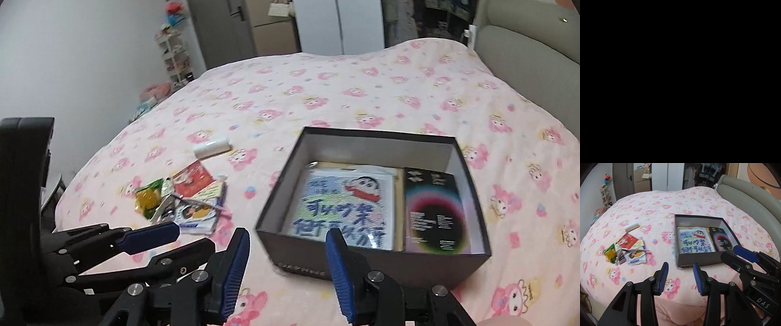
Depth of the white roll seen at (632, 227) from the viewer?
411 millimeters

How much distance separates the camera from the cartoon-printed pouch seen at (694, 241)?
349 millimeters

What is the depth value of the black open box seen at (693, 260)?
270 millimeters

